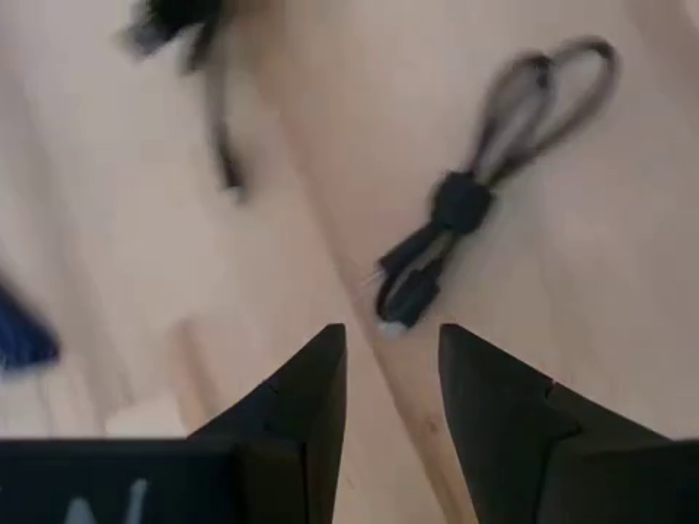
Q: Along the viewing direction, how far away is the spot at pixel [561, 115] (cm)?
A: about 16.0 centimetres
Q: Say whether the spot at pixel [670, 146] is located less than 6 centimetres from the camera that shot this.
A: nope
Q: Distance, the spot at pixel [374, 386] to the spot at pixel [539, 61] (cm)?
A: about 13.0 centimetres
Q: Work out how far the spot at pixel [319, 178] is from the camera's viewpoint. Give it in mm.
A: about 186 millimetres
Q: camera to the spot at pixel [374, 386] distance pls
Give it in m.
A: about 0.179 metres
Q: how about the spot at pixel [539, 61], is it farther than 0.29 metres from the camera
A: nope
